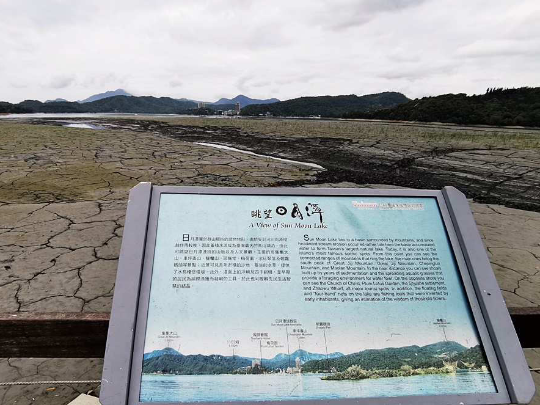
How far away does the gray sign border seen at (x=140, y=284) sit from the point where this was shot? 105.1 cm or so.
